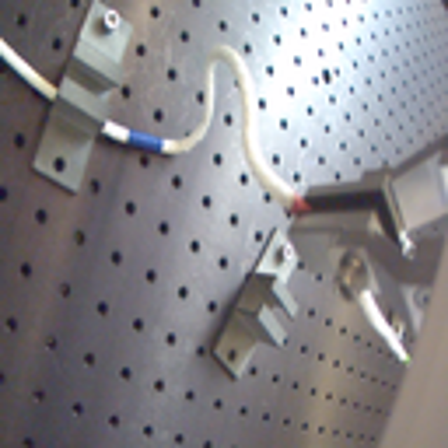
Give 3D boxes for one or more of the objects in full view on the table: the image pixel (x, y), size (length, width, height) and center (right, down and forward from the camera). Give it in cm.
- gray metal bracket: [253, 320]; [8.9, 3.6, 2.9]; [3.2, 4.6, 26.6] cm

